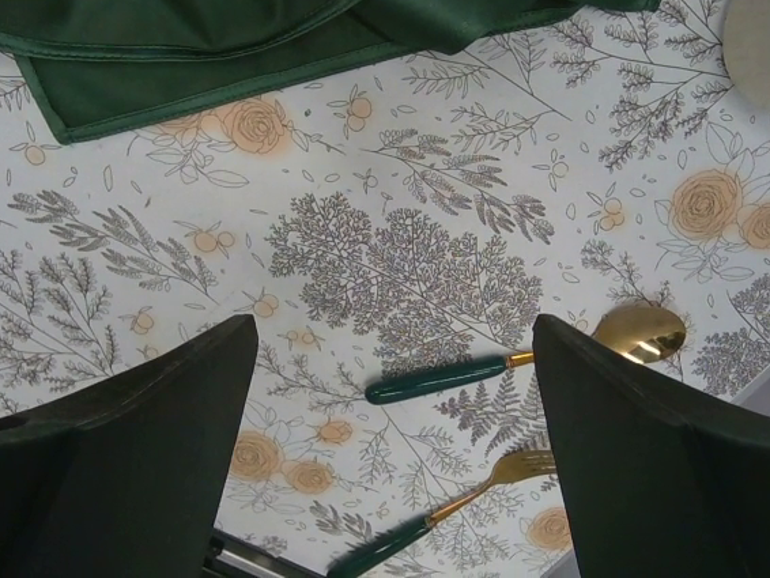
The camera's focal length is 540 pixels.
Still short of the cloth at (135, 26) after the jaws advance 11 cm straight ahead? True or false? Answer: True
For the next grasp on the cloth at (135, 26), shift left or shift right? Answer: left
